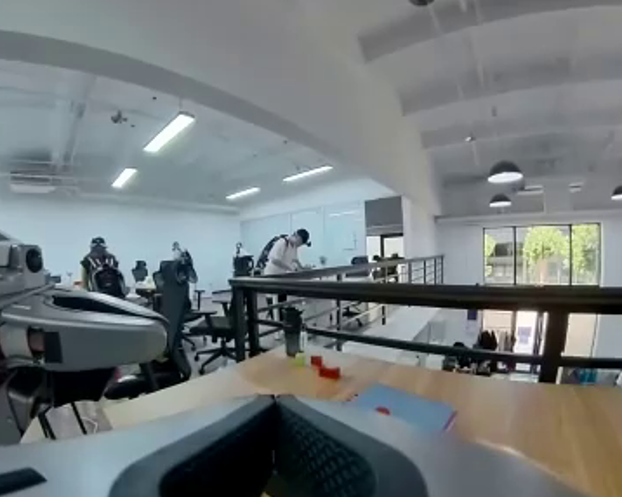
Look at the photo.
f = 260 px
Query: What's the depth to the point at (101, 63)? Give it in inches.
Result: 38.8 inches.
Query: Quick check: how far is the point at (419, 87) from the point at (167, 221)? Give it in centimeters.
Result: About 580.7 centimeters apart.
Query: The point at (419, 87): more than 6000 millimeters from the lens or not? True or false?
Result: false
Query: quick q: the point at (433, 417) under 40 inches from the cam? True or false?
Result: true
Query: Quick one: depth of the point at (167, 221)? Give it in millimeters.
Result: 5639 millimeters, roughly.
